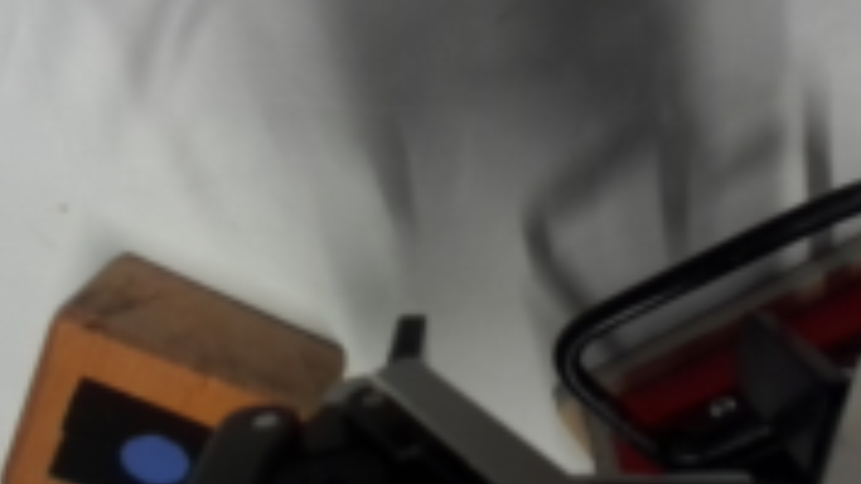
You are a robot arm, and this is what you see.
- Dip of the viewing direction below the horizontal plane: 64°
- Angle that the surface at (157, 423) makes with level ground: 0°
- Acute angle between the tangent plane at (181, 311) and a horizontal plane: 86°
